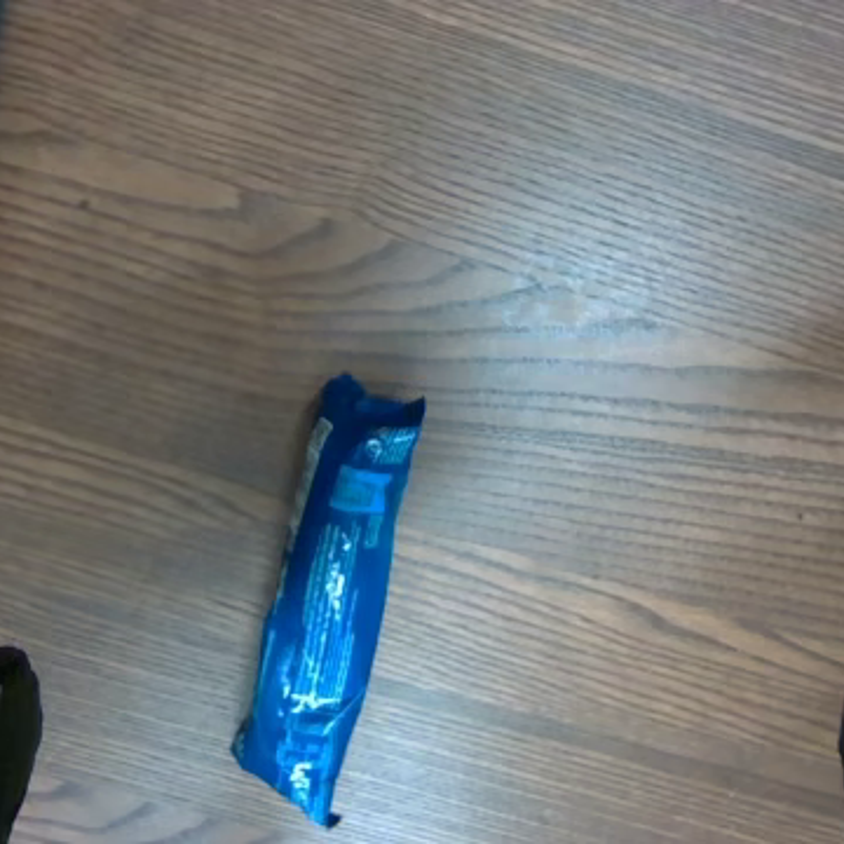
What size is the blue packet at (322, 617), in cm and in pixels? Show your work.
Physical span ≈ 17.2 cm
Endpoints: (282, 794), (372, 398)
Span in the image = √((372 - 282)² + (794 - 398)²) = 406 px
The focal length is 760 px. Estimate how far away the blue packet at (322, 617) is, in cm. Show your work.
Depth = focal length · physical span / span in the image = 760 · 17.2 / 406 = 32.2 cm
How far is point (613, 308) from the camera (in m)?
0.334
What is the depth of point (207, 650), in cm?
34.9
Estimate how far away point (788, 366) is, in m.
0.341
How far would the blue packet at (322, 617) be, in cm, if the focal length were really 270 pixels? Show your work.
Depth = focal length · physical span / span in the image = 270 · 17.2 / 406 = 11.4 cm
